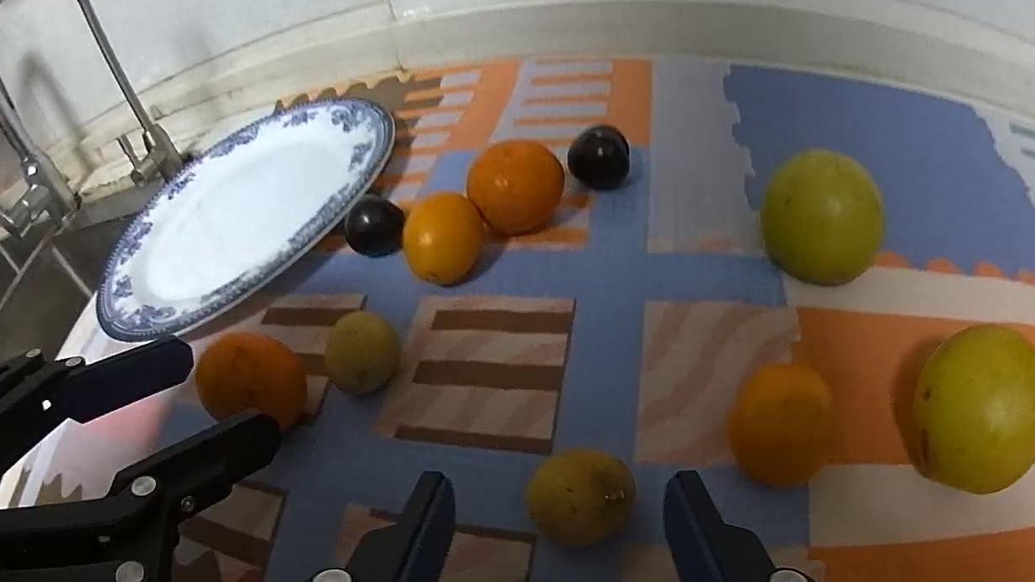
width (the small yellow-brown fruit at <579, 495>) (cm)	3
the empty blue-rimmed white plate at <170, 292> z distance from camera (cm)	23
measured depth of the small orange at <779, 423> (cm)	12
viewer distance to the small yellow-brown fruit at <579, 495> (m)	0.12
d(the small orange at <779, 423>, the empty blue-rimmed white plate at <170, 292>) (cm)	29
